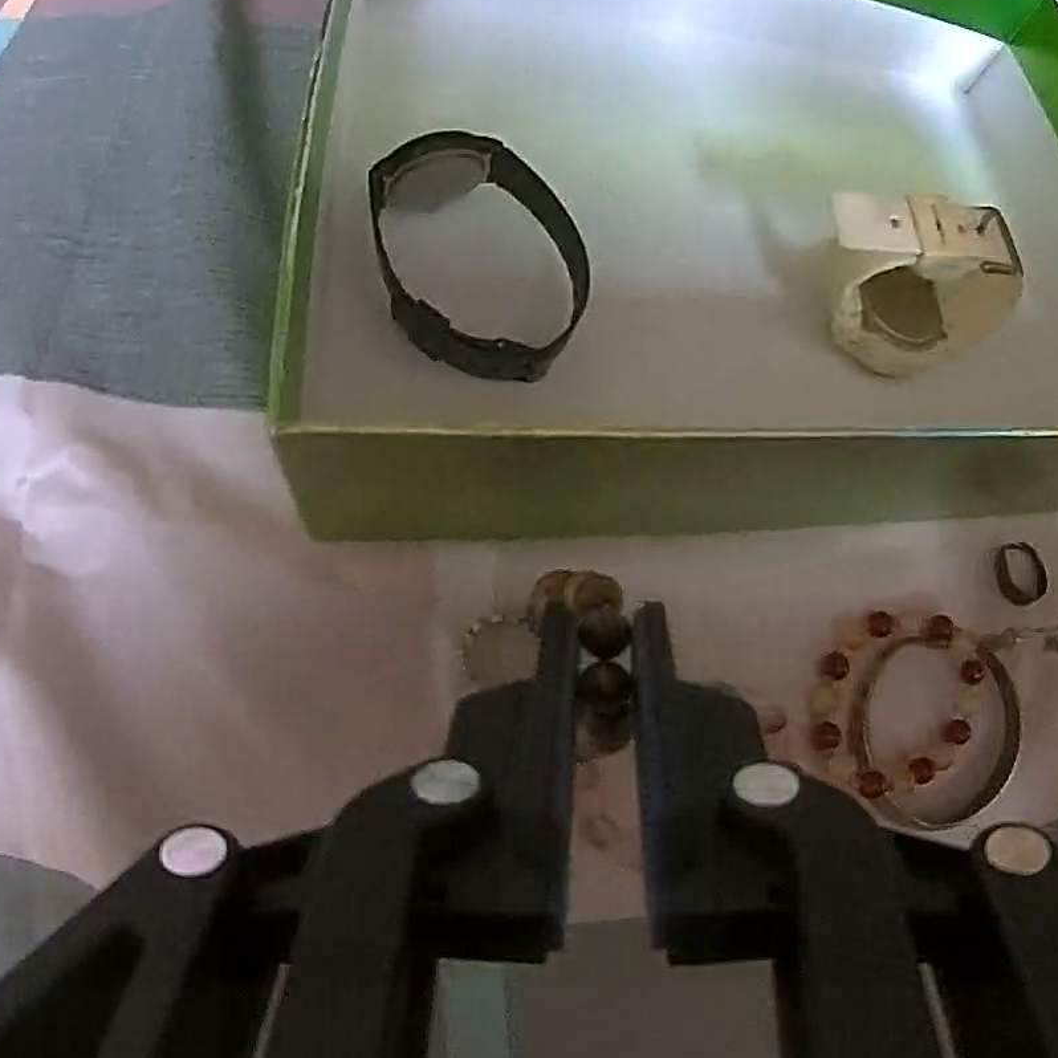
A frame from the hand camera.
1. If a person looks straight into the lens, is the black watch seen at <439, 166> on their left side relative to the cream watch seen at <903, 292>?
No
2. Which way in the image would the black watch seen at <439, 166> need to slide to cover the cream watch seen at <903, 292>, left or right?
Right
